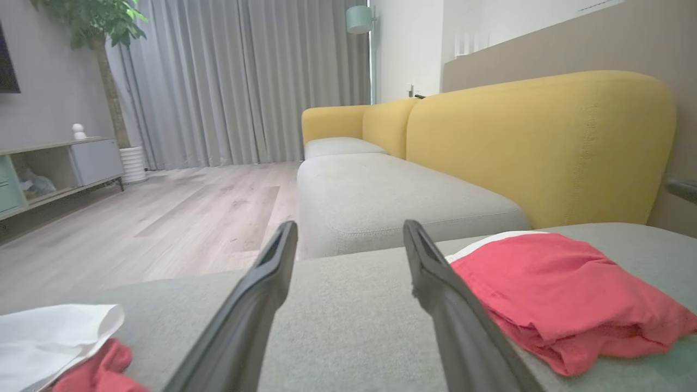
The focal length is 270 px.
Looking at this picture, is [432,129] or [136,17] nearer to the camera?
[432,129]

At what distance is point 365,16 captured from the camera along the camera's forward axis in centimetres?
279.1

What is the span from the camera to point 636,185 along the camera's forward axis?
2.075 ft

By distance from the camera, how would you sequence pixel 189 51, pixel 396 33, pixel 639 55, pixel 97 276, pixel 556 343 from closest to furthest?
pixel 556 343
pixel 639 55
pixel 97 276
pixel 396 33
pixel 189 51

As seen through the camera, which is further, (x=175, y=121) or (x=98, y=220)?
(x=175, y=121)

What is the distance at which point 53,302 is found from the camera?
2.975ft

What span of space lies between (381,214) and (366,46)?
343.6cm

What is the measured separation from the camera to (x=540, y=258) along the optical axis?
0.923 ft

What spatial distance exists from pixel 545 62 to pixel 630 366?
118.7 centimetres

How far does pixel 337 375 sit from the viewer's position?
215 mm

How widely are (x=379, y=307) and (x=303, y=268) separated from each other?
146mm

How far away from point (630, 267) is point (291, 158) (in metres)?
3.562

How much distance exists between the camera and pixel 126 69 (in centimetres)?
298.1

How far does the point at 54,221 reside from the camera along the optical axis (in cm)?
168.9

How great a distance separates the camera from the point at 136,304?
0.328 meters

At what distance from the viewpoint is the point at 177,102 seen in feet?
10.444

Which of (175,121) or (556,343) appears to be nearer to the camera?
(556,343)

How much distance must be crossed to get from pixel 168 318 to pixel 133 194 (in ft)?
8.667

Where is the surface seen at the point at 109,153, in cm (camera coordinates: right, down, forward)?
(-205.8, -46.8, 221.2)

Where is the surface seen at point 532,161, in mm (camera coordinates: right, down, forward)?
(512, -129, 731)

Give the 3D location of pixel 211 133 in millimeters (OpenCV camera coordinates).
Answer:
(-1741, -949, 3354)

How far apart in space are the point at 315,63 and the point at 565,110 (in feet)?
10.720

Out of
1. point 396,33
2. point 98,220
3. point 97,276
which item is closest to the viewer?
point 97,276
